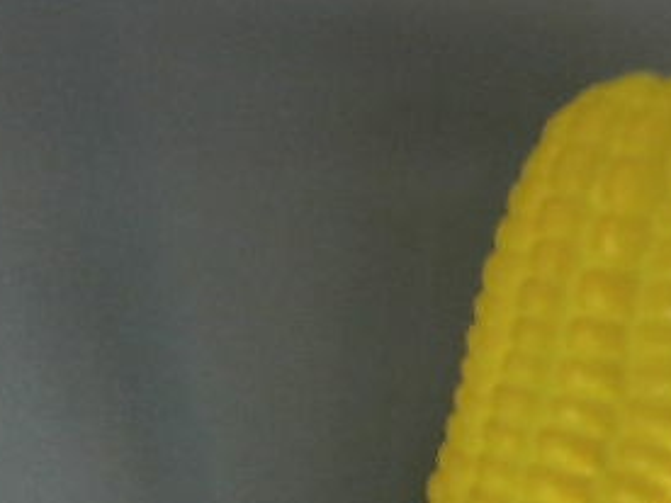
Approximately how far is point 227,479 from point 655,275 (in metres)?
0.076

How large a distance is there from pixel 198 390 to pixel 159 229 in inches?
0.94

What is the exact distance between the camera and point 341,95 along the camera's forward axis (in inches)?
6.54

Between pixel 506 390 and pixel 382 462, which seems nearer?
pixel 506 390

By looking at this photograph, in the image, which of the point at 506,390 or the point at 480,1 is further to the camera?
the point at 480,1

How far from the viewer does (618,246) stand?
0.115 meters

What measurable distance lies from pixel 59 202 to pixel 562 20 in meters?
0.077

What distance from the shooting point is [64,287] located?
0.170 metres

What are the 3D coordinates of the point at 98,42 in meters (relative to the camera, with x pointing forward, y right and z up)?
(0.173, -0.034, 0.030)

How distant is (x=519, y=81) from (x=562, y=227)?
0.048 meters

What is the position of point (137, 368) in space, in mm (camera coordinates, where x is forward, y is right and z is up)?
(167, -28, -17)

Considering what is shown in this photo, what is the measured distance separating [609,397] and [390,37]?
73mm

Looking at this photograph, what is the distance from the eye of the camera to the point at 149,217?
0.554ft

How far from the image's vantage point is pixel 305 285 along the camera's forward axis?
16.4 cm

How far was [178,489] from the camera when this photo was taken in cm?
16.4

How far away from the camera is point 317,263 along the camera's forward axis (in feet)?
0.538

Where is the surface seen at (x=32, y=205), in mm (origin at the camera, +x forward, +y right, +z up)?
(172, -43, 6)

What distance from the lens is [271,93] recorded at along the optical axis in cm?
16.8

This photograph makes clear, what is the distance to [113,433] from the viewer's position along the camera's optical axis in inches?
6.54

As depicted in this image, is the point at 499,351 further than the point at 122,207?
No

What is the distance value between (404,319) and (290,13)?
4.7 centimetres
